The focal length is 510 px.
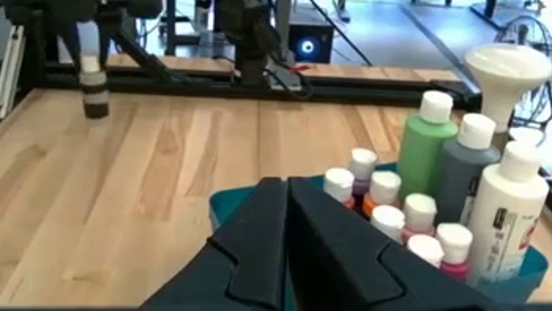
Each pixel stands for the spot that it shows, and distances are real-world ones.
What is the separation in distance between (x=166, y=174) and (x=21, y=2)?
0.266m

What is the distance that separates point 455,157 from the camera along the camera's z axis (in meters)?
0.453

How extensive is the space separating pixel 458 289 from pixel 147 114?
746 millimetres

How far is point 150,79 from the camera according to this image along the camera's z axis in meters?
0.838

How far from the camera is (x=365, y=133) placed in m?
0.773

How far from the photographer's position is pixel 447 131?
485 millimetres

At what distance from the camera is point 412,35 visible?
3701 mm

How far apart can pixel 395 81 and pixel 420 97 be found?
0.067 m

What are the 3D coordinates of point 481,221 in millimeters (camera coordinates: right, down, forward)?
(166, 53, 431)

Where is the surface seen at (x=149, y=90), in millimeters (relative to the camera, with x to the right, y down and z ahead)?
(-210, -107, 829)

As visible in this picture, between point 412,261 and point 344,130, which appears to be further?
point 344,130

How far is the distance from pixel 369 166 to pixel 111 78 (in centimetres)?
50.8

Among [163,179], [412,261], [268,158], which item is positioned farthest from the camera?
[268,158]

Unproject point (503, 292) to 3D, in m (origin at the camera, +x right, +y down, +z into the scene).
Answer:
(0.181, 0.109, 0.429)

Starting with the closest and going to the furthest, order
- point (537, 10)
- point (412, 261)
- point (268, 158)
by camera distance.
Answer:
point (412, 261) → point (268, 158) → point (537, 10)

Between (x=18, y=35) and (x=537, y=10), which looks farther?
(x=537, y=10)

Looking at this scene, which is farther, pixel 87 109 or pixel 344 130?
pixel 344 130

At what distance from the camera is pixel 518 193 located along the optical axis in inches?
15.96

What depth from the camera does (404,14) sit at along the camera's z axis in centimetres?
417.6

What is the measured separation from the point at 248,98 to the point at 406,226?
1.529ft

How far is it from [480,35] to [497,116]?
139.02 inches

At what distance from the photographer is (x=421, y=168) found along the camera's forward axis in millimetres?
498

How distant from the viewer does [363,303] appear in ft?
0.206
